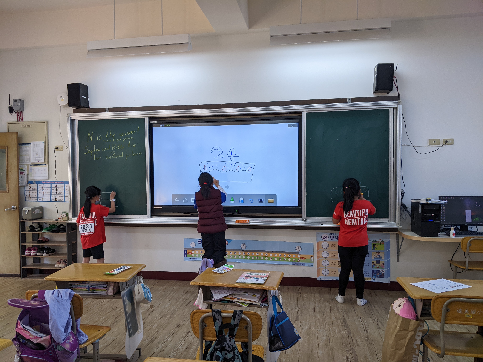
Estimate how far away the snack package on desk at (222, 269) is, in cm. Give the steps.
Edges: (215, 272), (234, 265)
Actual size ~ 17.3 cm
Size in pixels = sqrt((234 - 215)**2 + (272 - 265)**2) = 20 px
Focal length ~ 310 px
Depth = focal length * actual size / size in pixels = 310 * 17.3 / 20 = 268.1 cm
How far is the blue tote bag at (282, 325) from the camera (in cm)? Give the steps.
Edges: (274, 295), (274, 352)
Actual size ~ 36.1 cm
Size in pixels = 352 - 295 = 57 px
Depth = focal length * actual size / size in pixels = 310 * 36.1 / 57 = 196.3 cm
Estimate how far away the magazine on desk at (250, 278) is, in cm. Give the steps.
Edges: (236, 281), (269, 273)
Actual size ~ 25.6 cm
Size in pixels = sqrt((269 - 236)**2 + (281 - 273)**2) = 34 px
Depth = focal length * actual size / size in pixels = 310 * 25.6 / 34 = 233.4 cm
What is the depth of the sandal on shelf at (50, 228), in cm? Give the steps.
Edges: (43, 232), (55, 224)
Actual size ~ 21.6 cm
Size in pixels = sqrt((55 - 43)**2 + (232 - 224)**2) = 14 px
Depth = focal length * actual size / size in pixels = 310 * 21.6 / 14 = 478.3 cm
